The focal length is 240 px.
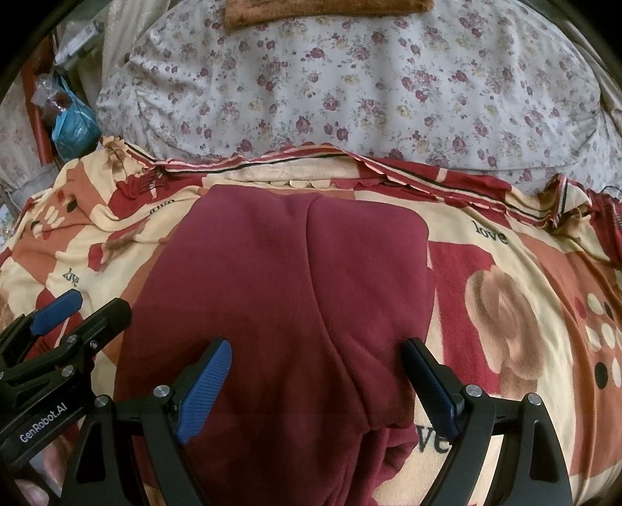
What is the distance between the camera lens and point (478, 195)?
0.298 metres

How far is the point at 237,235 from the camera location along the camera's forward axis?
0.151 metres

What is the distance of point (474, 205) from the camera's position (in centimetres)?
29.4

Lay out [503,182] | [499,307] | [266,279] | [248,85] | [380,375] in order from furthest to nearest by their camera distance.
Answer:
[248,85]
[503,182]
[499,307]
[266,279]
[380,375]

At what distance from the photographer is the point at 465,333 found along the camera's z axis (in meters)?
0.159

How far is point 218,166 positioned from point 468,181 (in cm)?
43.5

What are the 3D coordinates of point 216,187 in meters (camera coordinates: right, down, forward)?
(-0.092, -0.085, 0.204)

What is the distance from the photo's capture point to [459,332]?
0.530ft

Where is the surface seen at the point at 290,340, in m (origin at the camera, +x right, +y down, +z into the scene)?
(-0.011, 0.031, 0.111)

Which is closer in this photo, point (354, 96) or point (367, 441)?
point (367, 441)

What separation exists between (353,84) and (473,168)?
0.238 m

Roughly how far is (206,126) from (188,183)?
0.123 m

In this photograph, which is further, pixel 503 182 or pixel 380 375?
pixel 503 182

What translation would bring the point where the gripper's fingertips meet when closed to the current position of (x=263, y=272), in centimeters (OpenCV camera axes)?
(-2.9, -3.8, 0.4)

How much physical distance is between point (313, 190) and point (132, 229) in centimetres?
30.9

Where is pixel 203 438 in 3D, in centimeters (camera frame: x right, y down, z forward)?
(-5.3, 7.8, 8.7)

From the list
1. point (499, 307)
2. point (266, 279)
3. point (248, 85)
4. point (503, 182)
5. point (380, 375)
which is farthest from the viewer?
point (248, 85)

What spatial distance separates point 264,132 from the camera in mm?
353

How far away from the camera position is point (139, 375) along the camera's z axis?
0.321 ft

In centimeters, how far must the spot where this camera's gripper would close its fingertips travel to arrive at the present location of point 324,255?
4.9

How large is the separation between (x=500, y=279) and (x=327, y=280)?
199mm

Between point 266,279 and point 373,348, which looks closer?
point 373,348

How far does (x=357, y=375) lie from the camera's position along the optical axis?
0.302 feet

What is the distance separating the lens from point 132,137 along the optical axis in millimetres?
403

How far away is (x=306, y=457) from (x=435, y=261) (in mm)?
209

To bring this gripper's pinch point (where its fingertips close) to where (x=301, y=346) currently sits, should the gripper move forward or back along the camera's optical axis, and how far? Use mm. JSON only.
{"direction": "back", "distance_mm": 20}

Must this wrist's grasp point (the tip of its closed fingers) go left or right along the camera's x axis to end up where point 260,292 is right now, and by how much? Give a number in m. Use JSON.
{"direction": "left", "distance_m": 0.029}
